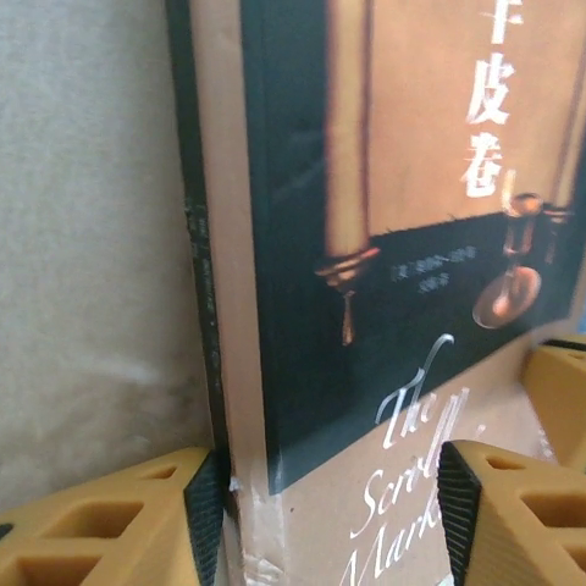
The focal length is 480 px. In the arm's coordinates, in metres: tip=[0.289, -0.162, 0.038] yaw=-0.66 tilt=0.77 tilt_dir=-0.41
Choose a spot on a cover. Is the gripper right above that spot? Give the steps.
Cover: at (426, 182)
Going straight down, the gripper lands at: (317, 459)
Error right in the image ≈ 0.025 m
Error up in the image ≈ 0.054 m
Image right, in the arm's axes = (cos(yaw), sin(yaw)) = (cos(-0.66), sin(-0.66)) = (0.790, -0.613)
Image up, in the arm's axes = (-sin(yaw), cos(yaw)) = (0.613, 0.790)
Move = error right · image right + error up · image up = 0.025 · (0.790, -0.613) + 0.054 · (0.613, 0.790) = (0.053, 0.027) m
New position = tip + move = (0.289, -0.162) + (0.053, 0.027) = (0.342, -0.135) m
Distance to move = √(0.053² + 0.027²) = 0.059 m
Lined up (within 0.02 m)? 0.059 ≥ 0.02, so no
